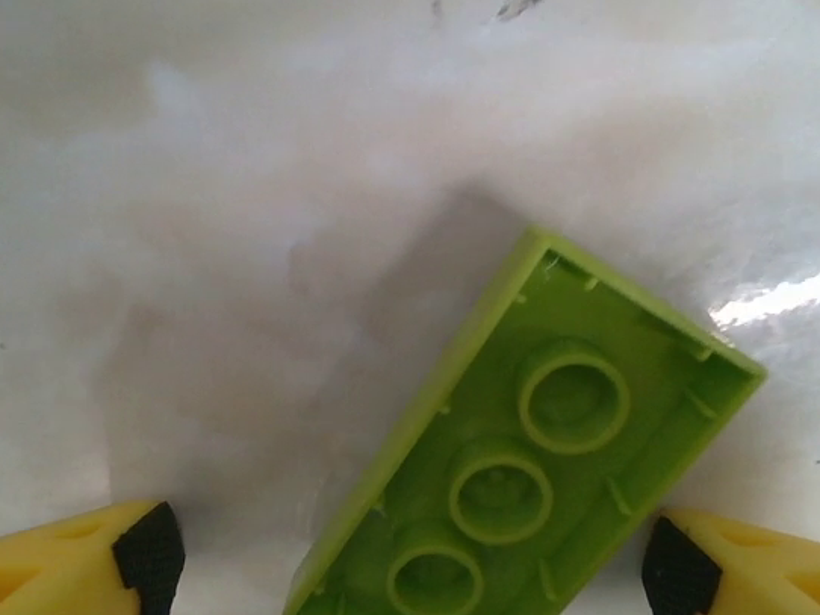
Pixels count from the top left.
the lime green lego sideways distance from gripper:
right 21 millimeters
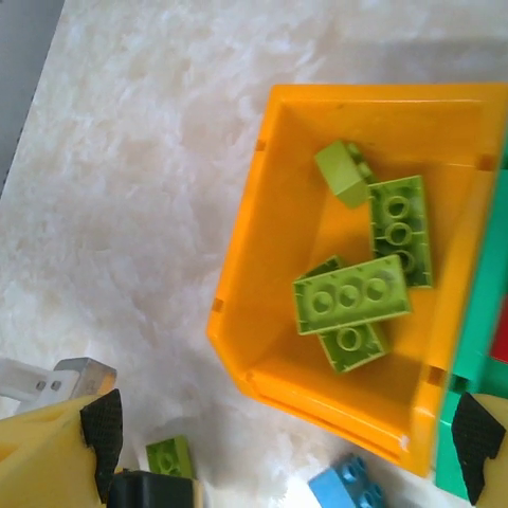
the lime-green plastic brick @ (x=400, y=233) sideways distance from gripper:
right 67 millimeters
